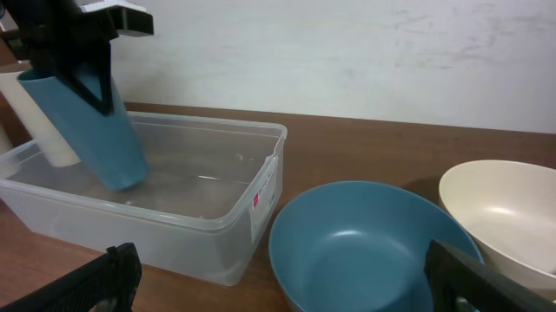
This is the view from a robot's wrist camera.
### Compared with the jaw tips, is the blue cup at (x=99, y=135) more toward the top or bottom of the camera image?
The blue cup at (x=99, y=135) is nearer the top of the camera image than the jaw tips.

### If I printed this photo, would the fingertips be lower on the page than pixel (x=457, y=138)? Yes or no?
Yes.

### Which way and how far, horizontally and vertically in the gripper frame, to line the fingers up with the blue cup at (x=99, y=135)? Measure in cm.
In the end effector's frame, pointing the fingers straight at the blue cup at (x=99, y=135) calls for a shift of 21.7 cm to the left and 4.9 cm down.

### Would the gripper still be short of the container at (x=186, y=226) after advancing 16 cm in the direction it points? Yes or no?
No

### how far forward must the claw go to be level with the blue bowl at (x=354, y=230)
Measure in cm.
Looks like 17.8 cm.

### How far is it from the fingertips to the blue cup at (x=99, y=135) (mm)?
approx 333 mm

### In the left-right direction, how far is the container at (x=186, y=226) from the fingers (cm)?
Probably 7.2 cm to the left.

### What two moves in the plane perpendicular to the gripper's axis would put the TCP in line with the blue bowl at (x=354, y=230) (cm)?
It's 8.6 cm to the right and 13.5 cm down in the gripper's frame.

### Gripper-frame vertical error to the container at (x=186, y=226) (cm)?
In the gripper's frame, the vertical correction needed to align with the container at (x=186, y=226) is 7.5 cm down.

